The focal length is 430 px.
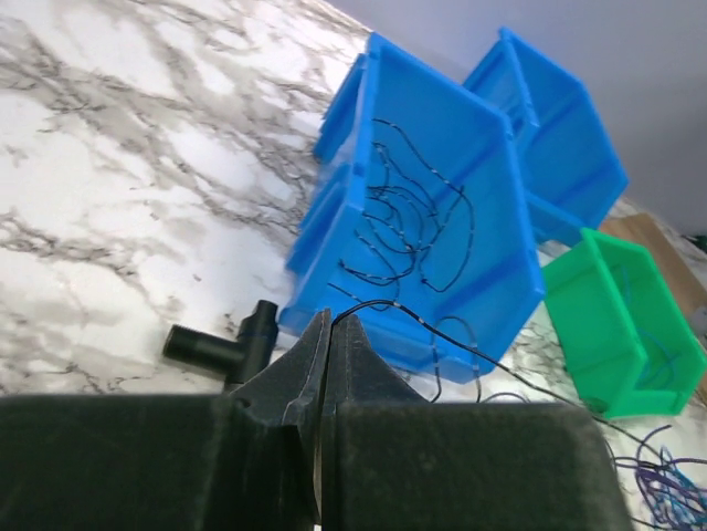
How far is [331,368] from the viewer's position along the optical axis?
9.4 cm

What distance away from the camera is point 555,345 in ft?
1.484

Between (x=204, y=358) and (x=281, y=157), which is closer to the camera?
(x=204, y=358)

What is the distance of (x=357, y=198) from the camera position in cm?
24.2

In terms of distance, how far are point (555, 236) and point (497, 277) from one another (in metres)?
0.238

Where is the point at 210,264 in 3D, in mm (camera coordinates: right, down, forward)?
(-102, -4, 303)

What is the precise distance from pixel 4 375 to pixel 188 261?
4.61 inches

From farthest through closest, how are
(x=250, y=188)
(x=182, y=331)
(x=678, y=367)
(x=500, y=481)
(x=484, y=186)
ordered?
(x=678, y=367)
(x=484, y=186)
(x=250, y=188)
(x=182, y=331)
(x=500, y=481)

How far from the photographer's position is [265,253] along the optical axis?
33.1 centimetres

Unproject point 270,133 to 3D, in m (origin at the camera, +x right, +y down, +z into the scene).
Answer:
(-0.080, -0.127, 0.399)

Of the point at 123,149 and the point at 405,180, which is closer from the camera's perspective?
the point at 123,149

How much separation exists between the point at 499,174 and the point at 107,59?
338 millimetres

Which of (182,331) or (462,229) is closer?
(182,331)

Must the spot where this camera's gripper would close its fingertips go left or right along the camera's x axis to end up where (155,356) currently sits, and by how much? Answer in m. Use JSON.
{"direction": "left", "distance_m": 0.113}

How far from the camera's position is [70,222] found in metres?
0.269

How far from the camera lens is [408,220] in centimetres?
42.7

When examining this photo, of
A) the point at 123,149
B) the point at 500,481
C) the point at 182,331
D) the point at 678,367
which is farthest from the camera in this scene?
the point at 678,367

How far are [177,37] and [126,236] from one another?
0.232m

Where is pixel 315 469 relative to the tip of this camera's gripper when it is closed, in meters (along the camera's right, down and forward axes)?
(0.000, 0.010, -0.086)

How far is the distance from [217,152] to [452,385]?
0.898 feet

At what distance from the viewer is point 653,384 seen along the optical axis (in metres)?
0.459

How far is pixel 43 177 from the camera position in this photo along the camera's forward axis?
0.275 metres

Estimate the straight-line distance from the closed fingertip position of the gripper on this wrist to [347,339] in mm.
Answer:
35

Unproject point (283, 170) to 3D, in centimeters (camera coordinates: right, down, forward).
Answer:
(-6.5, -8.8, 38.4)

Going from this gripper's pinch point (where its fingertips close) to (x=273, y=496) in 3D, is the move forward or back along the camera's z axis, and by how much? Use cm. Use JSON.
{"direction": "back", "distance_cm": 9.5}

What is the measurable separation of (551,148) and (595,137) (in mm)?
69

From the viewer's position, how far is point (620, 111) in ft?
2.188
